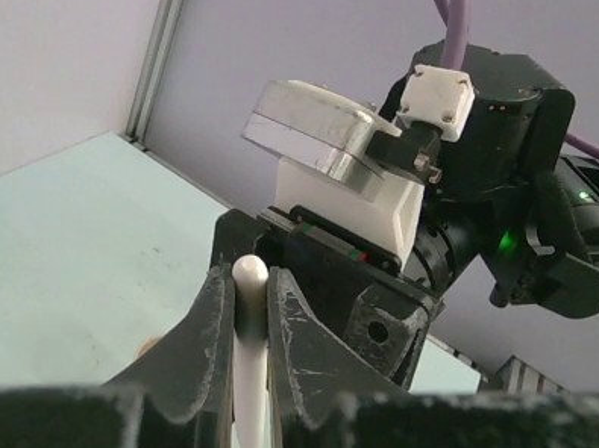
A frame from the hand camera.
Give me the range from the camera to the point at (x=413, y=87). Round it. 8 inches
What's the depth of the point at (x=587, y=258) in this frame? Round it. 11 inches
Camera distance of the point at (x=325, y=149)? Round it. 7 inches
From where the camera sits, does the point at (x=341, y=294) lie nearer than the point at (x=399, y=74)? Yes
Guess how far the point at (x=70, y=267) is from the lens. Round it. 28 inches
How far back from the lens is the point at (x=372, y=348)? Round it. 9 inches
